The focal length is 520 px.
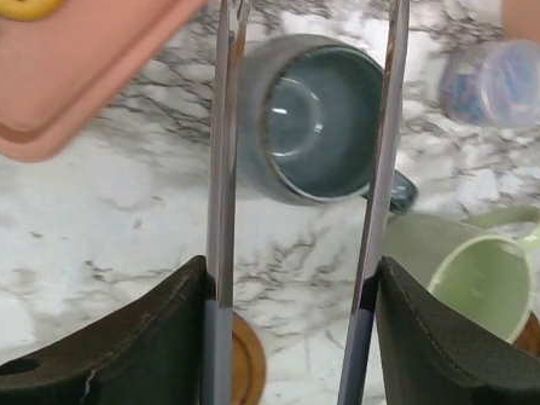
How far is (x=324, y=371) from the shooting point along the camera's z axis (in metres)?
0.393

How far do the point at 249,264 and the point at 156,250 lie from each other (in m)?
0.062

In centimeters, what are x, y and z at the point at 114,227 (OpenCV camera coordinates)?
(-9.3, 1.5, 32.5)

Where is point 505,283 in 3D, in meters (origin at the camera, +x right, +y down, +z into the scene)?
(0.161, 0.055, 0.343)

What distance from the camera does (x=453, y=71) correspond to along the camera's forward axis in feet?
1.189

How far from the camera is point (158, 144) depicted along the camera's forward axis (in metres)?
0.324

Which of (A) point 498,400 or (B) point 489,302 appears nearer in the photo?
(A) point 498,400

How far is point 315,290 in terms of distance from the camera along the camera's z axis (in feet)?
1.240

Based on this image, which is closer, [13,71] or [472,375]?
[472,375]

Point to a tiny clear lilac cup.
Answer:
[495, 80]

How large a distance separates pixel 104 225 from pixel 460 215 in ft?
0.871

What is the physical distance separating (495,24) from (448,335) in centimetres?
36.7

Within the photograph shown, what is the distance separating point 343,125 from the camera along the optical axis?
0.328m

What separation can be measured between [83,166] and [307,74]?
143mm

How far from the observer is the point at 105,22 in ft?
0.933

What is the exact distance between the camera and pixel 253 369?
14.22 inches

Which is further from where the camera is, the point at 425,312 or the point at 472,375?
the point at 425,312

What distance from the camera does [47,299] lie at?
0.320m
